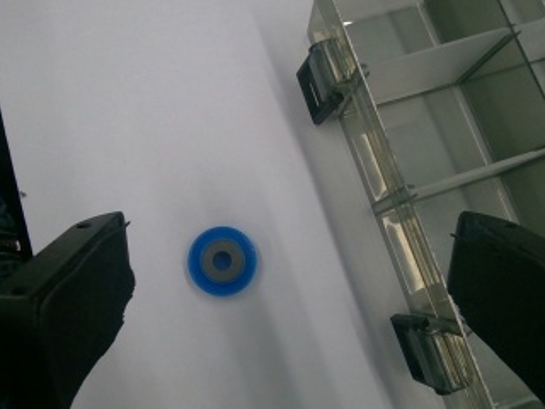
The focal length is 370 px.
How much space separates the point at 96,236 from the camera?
0.08 m

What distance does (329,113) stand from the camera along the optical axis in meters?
0.16

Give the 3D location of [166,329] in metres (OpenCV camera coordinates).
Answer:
(-0.045, 0.053, 0.155)

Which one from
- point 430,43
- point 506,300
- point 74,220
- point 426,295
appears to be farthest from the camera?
point 430,43

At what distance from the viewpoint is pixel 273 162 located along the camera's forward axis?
173mm

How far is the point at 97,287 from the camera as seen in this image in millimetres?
74

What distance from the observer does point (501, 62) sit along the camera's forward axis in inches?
6.17

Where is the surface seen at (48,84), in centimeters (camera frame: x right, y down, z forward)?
(-10.7, -5.7, 17.1)

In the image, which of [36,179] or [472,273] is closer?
[472,273]

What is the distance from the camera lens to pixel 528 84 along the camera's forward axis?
5.79 inches

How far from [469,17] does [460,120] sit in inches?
1.76

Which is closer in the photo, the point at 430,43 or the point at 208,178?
the point at 208,178

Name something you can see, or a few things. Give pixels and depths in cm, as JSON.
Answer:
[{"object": "compartment box", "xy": [491, 128], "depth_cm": 17.4}, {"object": "white table", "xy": [150, 103], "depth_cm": 17.3}, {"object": "blue disc", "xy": [223, 261], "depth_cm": 15.9}]

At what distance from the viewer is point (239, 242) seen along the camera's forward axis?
157mm

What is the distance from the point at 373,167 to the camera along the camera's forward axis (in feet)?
0.50

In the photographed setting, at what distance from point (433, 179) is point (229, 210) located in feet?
0.32

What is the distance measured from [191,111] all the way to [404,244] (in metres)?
0.11
